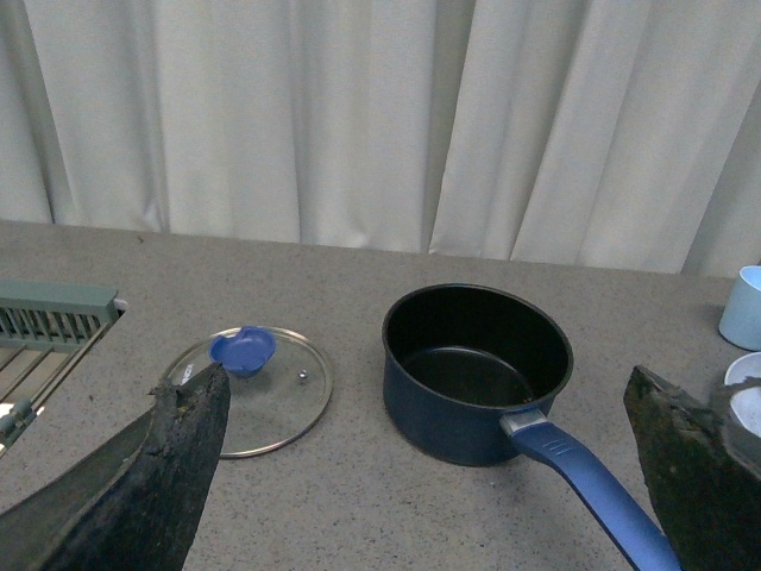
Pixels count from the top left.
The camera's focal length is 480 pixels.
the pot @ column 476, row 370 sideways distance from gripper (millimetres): 93 right
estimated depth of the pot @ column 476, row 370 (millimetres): 507
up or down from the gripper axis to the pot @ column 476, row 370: down
